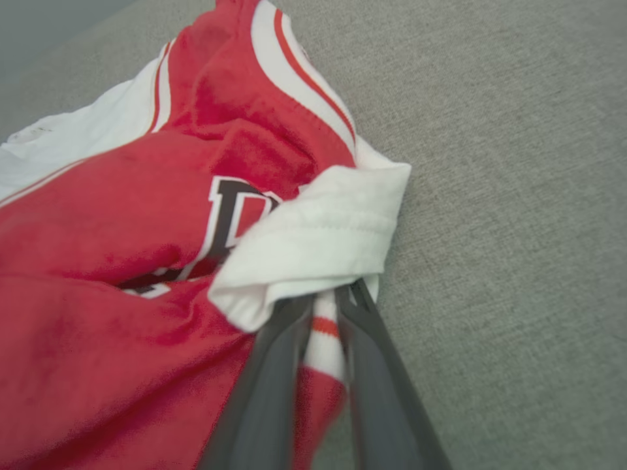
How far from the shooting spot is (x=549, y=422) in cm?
8.6

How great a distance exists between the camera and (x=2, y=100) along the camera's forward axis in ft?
0.79

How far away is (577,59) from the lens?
12.9 cm

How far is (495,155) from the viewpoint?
122 millimetres

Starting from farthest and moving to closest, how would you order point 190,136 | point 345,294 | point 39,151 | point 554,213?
1. point 39,151
2. point 190,136
3. point 554,213
4. point 345,294

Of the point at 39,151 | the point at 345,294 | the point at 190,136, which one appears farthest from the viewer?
the point at 39,151

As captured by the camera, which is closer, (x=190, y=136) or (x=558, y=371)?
(x=558, y=371)

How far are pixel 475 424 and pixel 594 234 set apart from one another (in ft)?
0.23

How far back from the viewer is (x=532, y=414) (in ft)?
0.28

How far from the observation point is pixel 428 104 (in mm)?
137

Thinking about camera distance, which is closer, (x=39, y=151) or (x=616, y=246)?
(x=616, y=246)

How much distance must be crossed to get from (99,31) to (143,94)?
13.6cm

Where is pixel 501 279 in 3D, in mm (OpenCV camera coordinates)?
(60, 14, 102)

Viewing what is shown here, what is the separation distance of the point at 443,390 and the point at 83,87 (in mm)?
269

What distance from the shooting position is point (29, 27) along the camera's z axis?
15.84 inches

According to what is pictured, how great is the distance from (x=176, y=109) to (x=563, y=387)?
18.6cm

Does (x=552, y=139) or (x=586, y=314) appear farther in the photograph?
(x=552, y=139)

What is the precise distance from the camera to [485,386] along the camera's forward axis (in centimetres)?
9.1

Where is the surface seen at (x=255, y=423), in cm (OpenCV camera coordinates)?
(-1.0, 3.2, 5.4)

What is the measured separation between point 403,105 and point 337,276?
0.298 feet

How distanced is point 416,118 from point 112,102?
171 millimetres

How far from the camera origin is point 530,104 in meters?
0.13

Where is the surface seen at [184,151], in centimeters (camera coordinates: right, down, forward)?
(-5.0, -3.2, 12.4)
